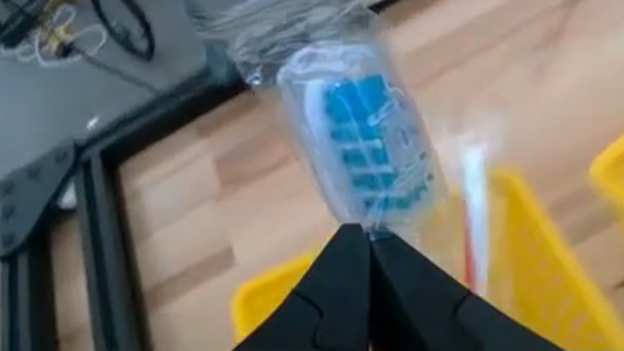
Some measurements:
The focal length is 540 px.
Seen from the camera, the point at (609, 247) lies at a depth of 21.8 cm.
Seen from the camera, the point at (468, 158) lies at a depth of 18.3 cm.
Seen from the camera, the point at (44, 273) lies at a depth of 30.8 cm.
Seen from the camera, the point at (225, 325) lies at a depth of 26.3 cm.
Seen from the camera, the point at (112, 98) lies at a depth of 175.5 cm.
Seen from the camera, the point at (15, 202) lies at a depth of 32.6 cm.
